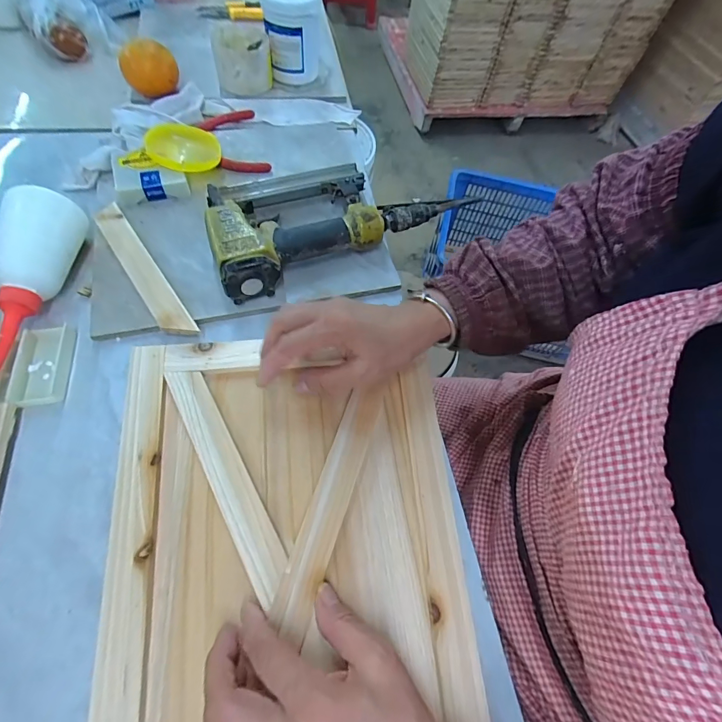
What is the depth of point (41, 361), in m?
0.323
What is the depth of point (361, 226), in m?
0.387
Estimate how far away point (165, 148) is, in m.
0.434
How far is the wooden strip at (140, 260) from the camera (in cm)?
37.8
